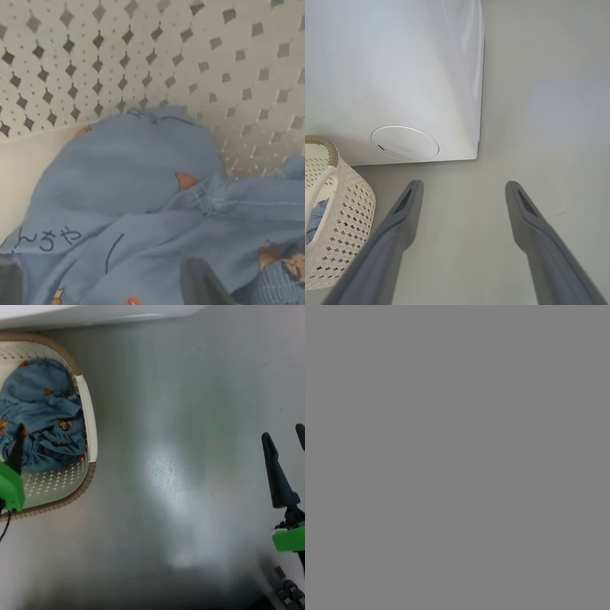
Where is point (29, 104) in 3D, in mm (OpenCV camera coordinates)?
(-60, -23, 195)

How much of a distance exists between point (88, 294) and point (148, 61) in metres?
0.10

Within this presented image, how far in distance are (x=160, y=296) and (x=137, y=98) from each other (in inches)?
4.09

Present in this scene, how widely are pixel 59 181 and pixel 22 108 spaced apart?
0.132ft

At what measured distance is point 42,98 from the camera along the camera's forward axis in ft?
0.64

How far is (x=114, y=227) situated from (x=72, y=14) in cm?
8.1

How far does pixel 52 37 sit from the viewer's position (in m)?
0.16

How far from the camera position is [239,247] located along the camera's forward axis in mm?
155

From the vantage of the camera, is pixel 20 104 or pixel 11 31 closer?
pixel 11 31

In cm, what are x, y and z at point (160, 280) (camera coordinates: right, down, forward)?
(0.3, 4.8, 14.8)

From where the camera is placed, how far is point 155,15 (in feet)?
0.54

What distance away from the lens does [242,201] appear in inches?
6.62

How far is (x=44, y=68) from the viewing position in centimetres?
17.5

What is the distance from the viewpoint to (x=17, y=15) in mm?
144

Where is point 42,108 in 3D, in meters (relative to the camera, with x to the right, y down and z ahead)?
(-0.054, -0.022, 0.200)

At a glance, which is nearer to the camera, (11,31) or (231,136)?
(11,31)

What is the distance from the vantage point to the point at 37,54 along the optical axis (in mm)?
167

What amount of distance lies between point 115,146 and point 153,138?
1.8 cm

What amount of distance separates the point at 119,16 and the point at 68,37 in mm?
22

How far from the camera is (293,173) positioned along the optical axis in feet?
0.57
